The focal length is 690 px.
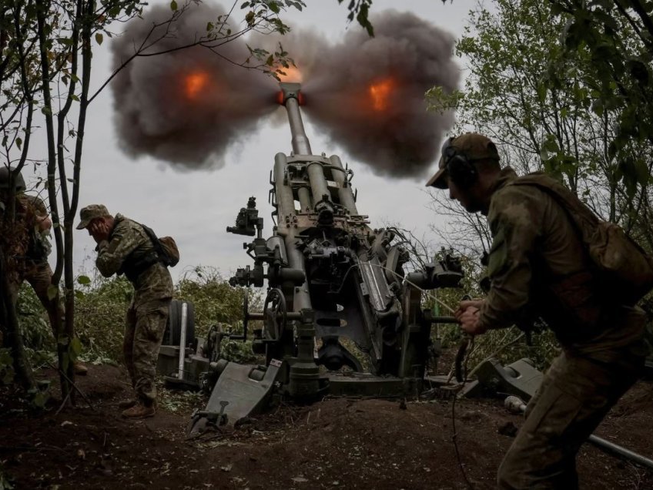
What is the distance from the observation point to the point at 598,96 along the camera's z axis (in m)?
4.22

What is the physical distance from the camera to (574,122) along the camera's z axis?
410 inches

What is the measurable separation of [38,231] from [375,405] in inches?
130

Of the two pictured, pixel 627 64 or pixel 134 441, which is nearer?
pixel 627 64

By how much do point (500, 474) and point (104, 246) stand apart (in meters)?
4.57

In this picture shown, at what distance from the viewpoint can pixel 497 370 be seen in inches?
283

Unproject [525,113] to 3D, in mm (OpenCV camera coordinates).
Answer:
(3128, -2063, 10805)

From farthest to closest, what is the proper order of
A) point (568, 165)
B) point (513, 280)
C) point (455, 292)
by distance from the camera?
point (455, 292)
point (568, 165)
point (513, 280)

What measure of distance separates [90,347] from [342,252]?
388 cm

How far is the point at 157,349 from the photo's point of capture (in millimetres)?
6547

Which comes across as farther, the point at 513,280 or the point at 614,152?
the point at 614,152

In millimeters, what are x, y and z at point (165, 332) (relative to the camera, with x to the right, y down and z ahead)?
(-2220, 1209, 9508)

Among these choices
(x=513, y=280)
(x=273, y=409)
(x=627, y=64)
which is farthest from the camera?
(x=273, y=409)

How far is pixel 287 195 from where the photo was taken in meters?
9.86

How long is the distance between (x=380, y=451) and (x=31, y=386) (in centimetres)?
258

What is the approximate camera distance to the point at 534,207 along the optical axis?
291cm

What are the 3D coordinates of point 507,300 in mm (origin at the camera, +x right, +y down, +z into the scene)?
(752, 231, 2850)

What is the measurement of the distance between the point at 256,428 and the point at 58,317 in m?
2.14

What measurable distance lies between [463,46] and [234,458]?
8.72m

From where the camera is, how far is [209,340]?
895cm

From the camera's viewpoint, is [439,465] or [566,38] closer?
[566,38]

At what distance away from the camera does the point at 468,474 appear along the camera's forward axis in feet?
15.2

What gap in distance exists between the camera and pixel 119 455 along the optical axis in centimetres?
454
